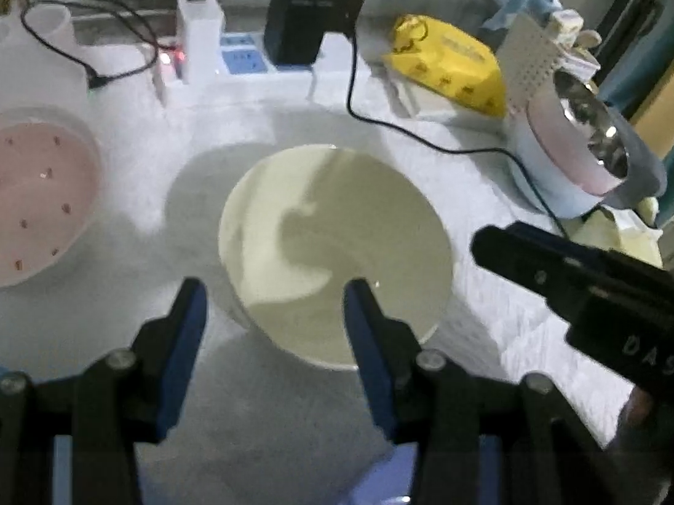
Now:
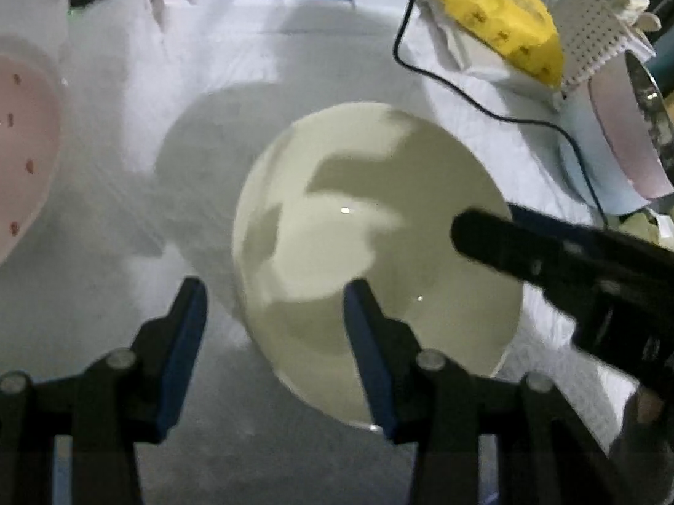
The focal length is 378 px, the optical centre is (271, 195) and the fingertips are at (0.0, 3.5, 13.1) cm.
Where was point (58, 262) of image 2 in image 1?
[91, 277]
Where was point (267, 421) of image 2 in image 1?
[260, 400]
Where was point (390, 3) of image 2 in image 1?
[344, 68]
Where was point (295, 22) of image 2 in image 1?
[267, 93]
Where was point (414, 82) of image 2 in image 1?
[370, 131]
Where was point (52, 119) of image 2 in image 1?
[87, 171]
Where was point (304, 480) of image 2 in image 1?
[294, 453]
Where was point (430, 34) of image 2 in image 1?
[384, 89]
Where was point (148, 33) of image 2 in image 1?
[152, 108]
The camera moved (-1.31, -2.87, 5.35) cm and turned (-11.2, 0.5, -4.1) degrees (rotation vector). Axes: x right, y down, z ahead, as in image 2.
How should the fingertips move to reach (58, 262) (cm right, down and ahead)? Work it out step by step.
In image 1: (91, 277)
Lens distortion: significant, but it mostly cancels in the depth
Corrected for the turn = (91, 277) rotated by (11.2, -0.5, 4.1) degrees = (88, 189)
Disparity in y = 189 − 262 = -73 px
Pixels from centre = 189 − 195 = -6 px
Depth = (focal length × move down − pixels from centre × move ahead) / disparity = (378 × (-2.87) − (-6) × 5.35) / (-73) = (-1084.86 − (-32.1)) / (-73) = -1052.76 / (-73) = 14.4 cm
Right of the camera ≈ -9.3 cm
Down from the camera ≈ 2.9 cm
Offset = (right, down, depth) − fingertips = (-9.3, 2.9, 14.4) − (0.0, 3.5, 13.1) = (-9.3, -0.6, 1.3) cm
Would closing now pinch that exact spot? no
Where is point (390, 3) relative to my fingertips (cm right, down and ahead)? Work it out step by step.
In image 1: (344, 68)
Lens distortion: too large to triangulate
Depth ≈ 24.2 cm
Right of the camera ≈ 8.7 cm
Down from the camera ≈ -14.1 cm
Offset = (right, down, depth) − fingertips = (8.7, -14.1, 24.2) − (0.0, 3.5, 13.1) = (8.7, -17.6, 11.1) cm
Would closing now pinch that exact spot? no
